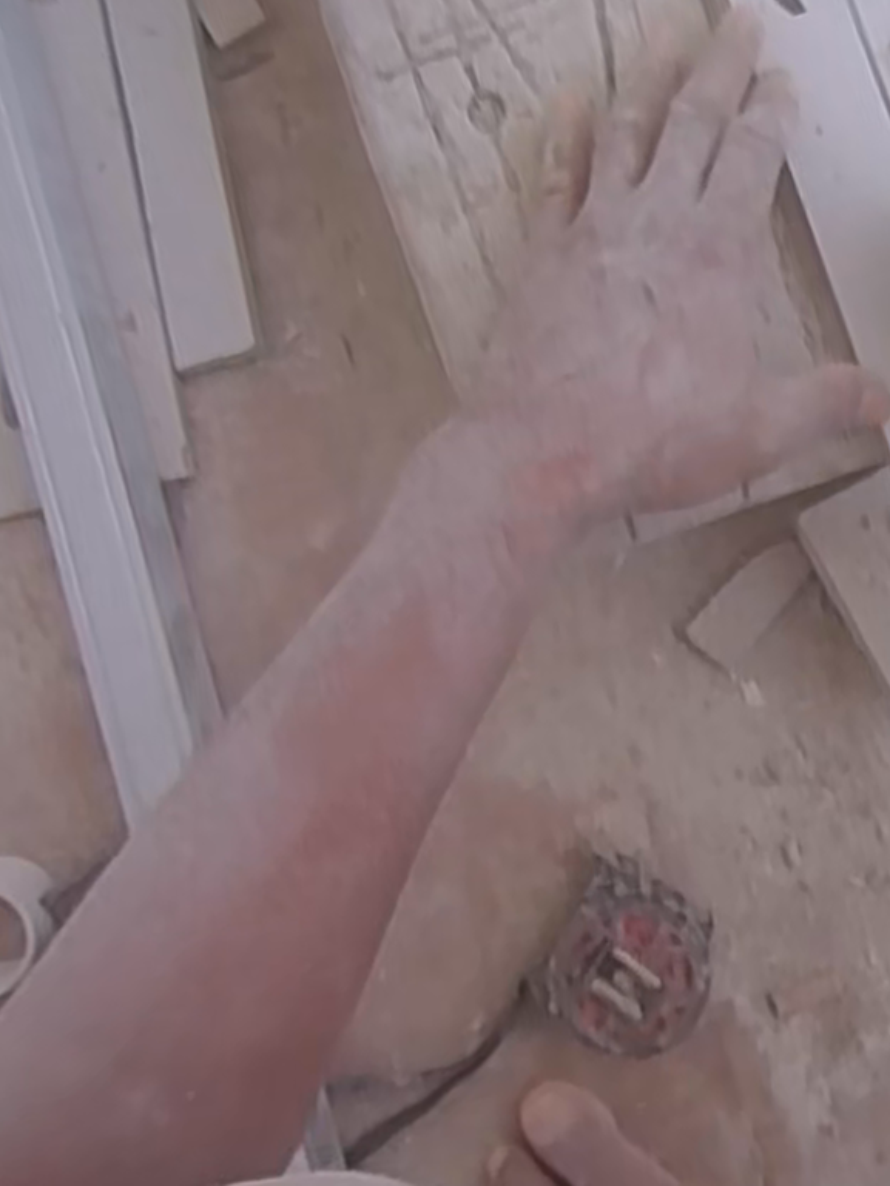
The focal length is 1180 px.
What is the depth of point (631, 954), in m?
0.45
